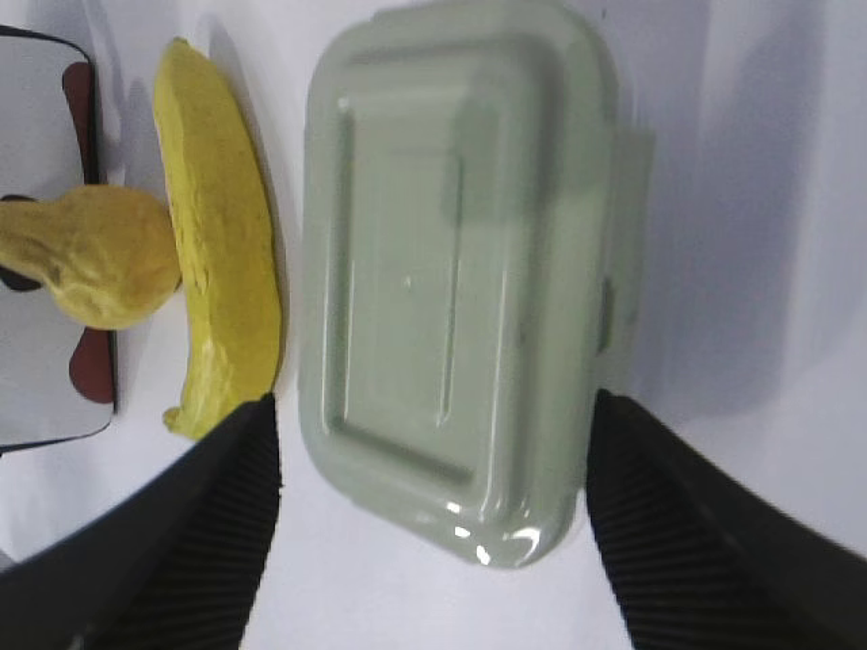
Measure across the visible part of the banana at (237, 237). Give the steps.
Real size ≈ 4.1 cm
Opposite edges: (176, 239), (272, 236)
Apparent size = sqrt((272 - 176)^2 + (239 - 236)^2) = 96 px
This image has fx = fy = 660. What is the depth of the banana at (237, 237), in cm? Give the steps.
Distance from the camera = focal length * real size / apparent size = 660 * 4.1 / 96 = 28.2 cm
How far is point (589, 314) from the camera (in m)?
0.158
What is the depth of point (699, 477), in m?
0.088
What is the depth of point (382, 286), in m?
0.191
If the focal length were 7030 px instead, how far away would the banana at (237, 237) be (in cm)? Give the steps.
Distance from the camera = focal length * real size / apparent size = 7030 * 4.1 / 96 = 300.2 cm
